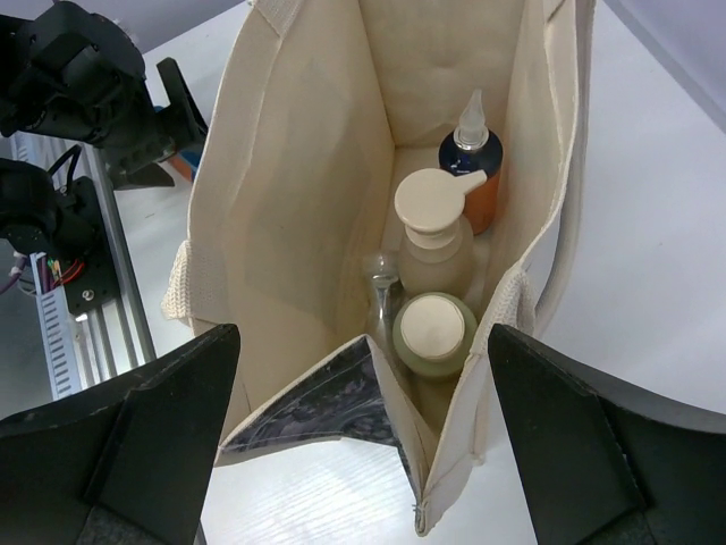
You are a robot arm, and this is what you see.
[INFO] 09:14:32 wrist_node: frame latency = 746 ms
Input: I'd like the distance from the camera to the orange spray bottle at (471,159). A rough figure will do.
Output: about 0.38 metres
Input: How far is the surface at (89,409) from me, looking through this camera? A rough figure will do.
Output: about 0.08 metres
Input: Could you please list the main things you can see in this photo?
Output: I can see a fabric bag holding several bottles, a pale surface, gripper fingers and some robotic equipment.
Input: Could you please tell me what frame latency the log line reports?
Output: The log line reports a frame latency of 746 ms.
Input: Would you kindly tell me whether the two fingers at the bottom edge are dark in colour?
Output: Yes, they are dark.
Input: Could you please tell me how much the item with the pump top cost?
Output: Sorry, the photo can't show its price.
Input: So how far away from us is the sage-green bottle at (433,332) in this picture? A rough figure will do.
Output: about 0.33 metres
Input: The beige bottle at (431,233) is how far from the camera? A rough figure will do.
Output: about 0.31 metres
